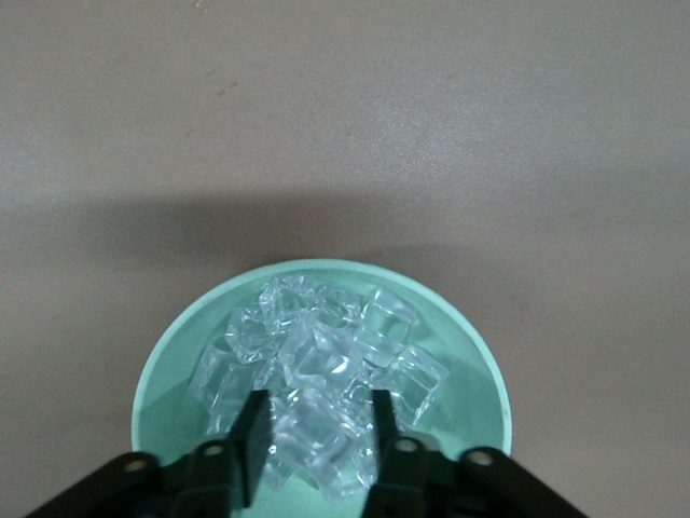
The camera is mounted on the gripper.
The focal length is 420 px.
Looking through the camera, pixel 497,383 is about 14 cm away.
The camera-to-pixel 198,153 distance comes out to 18 cm.
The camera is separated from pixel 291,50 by 17 cm.
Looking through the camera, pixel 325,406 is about 18 cm away.
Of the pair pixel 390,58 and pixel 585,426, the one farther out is pixel 585,426.
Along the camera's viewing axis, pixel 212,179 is 18 cm out.
